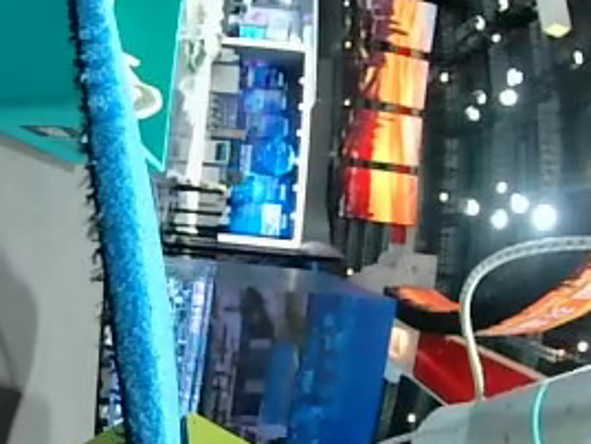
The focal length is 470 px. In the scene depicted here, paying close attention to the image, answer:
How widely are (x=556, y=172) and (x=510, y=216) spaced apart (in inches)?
38.91

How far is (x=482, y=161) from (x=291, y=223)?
309.8 cm

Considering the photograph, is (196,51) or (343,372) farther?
(196,51)

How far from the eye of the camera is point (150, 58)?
64.2cm

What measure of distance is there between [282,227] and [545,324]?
4079 millimetres

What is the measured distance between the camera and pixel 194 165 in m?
6.893

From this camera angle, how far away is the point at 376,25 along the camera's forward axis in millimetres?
6982

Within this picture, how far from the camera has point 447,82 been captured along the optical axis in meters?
7.131

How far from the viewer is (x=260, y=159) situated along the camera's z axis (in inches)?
277.91

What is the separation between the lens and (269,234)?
7094mm

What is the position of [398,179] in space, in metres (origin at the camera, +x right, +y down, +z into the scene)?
(1.654, -0.678, 7.259)

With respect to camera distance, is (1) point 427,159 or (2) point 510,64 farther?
(1) point 427,159

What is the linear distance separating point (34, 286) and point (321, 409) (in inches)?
80.09

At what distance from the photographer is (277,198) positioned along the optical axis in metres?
7.100

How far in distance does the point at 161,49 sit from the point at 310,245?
6518 mm

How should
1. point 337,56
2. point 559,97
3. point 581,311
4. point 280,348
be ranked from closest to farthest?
1. point 280,348
2. point 581,311
3. point 559,97
4. point 337,56

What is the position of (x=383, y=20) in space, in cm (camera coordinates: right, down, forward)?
(154.6, -320.8, 697.2)

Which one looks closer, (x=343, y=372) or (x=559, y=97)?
(x=343, y=372)

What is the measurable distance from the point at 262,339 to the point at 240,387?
0.275 meters

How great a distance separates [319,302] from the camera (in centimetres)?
232.2

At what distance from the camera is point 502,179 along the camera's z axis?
6.132m

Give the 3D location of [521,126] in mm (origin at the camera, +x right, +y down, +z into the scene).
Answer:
(3157, -1300, 5759)

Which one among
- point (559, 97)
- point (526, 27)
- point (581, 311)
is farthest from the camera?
point (526, 27)
